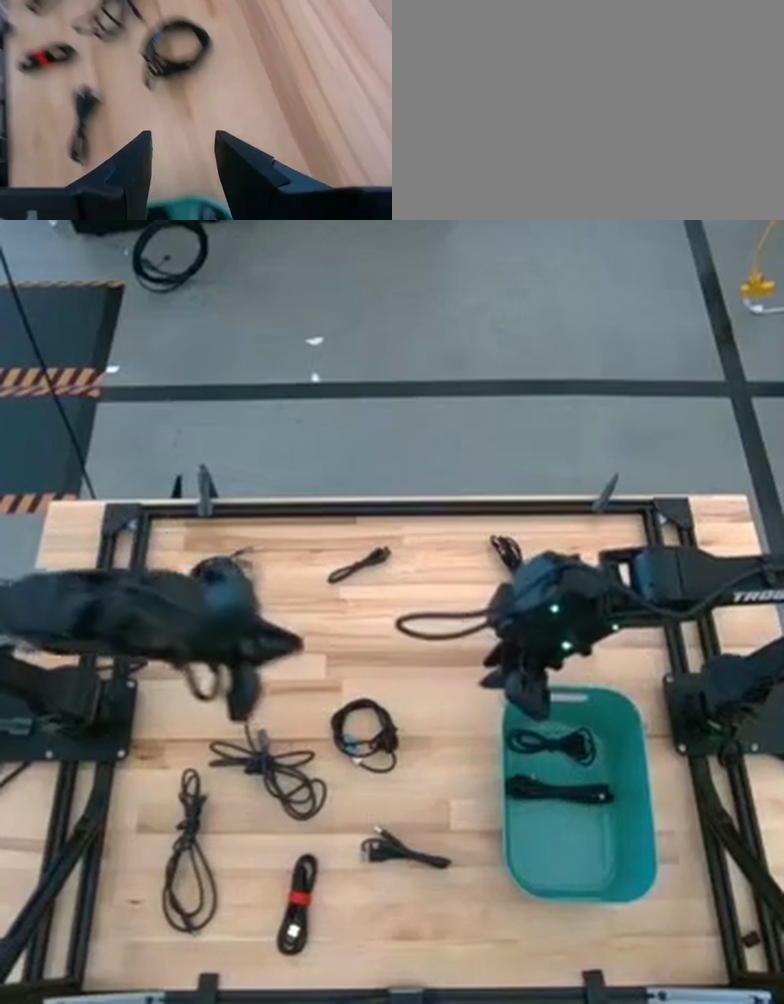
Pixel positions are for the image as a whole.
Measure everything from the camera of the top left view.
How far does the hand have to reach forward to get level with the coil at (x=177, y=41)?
266mm ahead.

